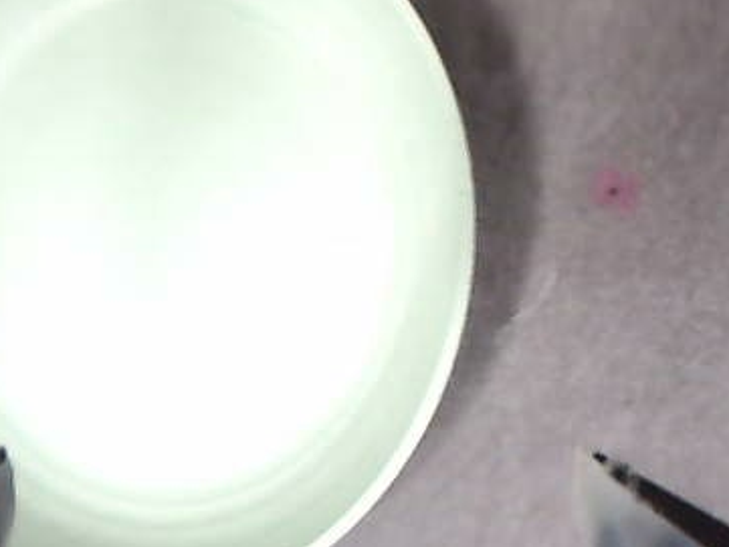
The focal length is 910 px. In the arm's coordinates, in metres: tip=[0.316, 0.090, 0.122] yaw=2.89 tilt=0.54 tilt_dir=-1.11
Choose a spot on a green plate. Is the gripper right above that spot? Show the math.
Green plate: pixel (146, 214)
Spot straight below the gripper: (465, 411)
Gap right in the image ≈ -0.094 m
Gap up in the image ≈ 0.054 m
Image right, in the arm's axes = (cos(yaw), sin(yaw)) = (cos(2.89), sin(2.89)) = (-0.969, 0.249)
Image up, in the arm's axes = (-sin(yaw), cos(yaw)) = (-0.249, -0.969)
Move = gap right * image right + gap up * image up = -0.094 * (-0.969, 0.249) + 0.054 * (-0.249, -0.969) = (0.078, -0.076) m
Target = tip + move = (0.316, 0.090) + (0.078, -0.076) = (0.394, 0.014) m
Length of the move = sqrt(0.078^2 + (-0.076)^2) = 0.109 m
Lined up (within 0.02 m)? 0.109 >= 0.02, so no
